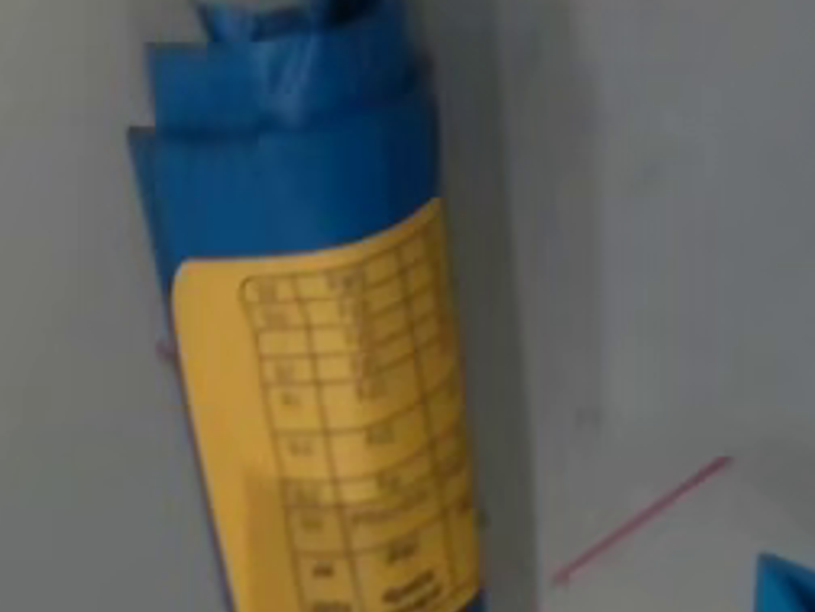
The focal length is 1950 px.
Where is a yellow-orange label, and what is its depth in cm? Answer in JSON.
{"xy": [321, 367], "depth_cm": 21.8}
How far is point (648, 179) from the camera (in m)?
0.24
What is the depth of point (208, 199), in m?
0.22
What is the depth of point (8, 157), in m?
0.24
